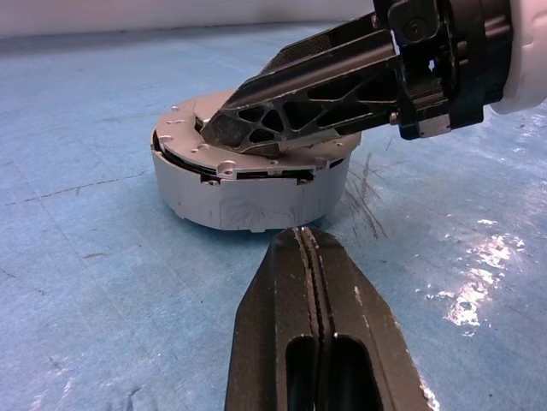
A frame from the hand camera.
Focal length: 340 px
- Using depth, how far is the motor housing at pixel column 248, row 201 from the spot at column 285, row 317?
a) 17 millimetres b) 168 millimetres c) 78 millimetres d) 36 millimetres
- c
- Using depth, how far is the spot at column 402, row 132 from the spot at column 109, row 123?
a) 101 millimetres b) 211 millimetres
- b
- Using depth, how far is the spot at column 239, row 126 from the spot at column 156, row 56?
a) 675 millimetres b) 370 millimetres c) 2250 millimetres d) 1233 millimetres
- b
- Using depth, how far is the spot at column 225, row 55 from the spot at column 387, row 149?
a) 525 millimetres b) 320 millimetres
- b
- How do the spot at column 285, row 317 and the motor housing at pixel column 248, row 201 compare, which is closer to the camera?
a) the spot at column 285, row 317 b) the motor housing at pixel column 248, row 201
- a
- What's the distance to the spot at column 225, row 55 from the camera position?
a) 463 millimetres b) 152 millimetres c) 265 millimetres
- a
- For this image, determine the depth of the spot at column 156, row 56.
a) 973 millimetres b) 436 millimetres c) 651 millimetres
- b
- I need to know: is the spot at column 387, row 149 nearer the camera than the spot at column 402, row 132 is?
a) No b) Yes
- a
